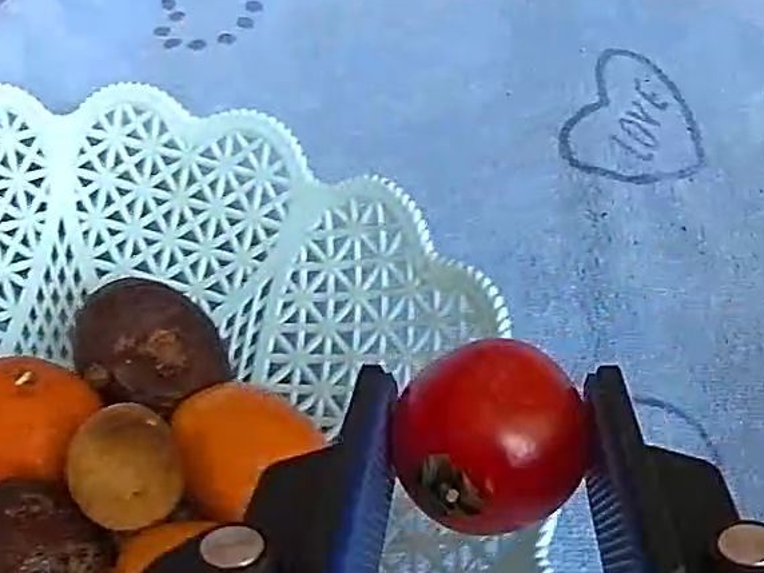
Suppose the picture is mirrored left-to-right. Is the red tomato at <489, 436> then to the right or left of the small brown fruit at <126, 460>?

Left.

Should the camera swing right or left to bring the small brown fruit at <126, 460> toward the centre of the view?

Left.

